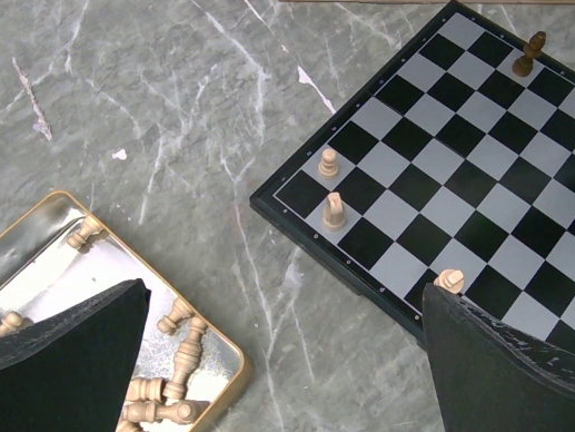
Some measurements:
(1) how far away is the spot at (224, 151) from the camera in this shot
1. 417 mm 2. 609 mm
Solution: 1. 417 mm
(2) For this image, determine the depth of the spot at (39, 25).
1. 480 mm 2. 298 mm
Solution: 1. 480 mm
(3) How far off is the spot at (113, 416) from the spot at (72, 25)?
1. 208 mm 2. 457 mm
Solution: 2. 457 mm
(4) am i right that the spot at (39, 252) is further from camera than the spot at (60, 88)
1. Yes 2. No
Solution: 2. No
(5) The spot at (72, 25) and the spot at (113, 416): which one is nearer to the camera?
1. the spot at (72, 25) 2. the spot at (113, 416)
Solution: 2. the spot at (113, 416)
(6) From where this photo was taken, how far away is the spot at (542, 287)?
1. 64 mm 2. 112 mm 3. 196 mm 4. 344 mm
Solution: 4. 344 mm
